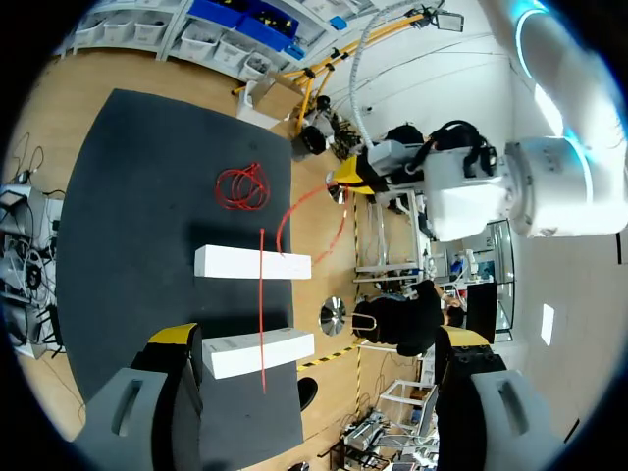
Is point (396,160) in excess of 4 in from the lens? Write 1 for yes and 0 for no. 1
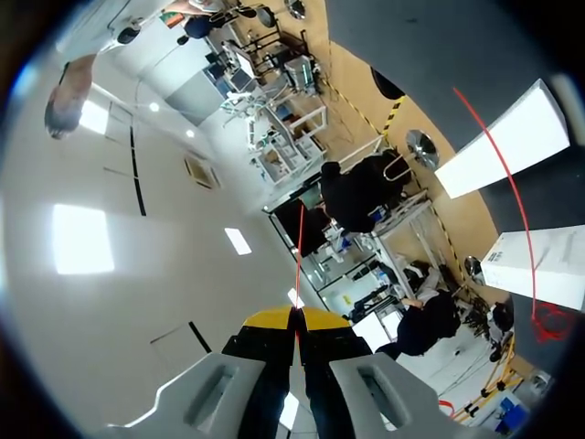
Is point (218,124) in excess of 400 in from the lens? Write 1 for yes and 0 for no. 0
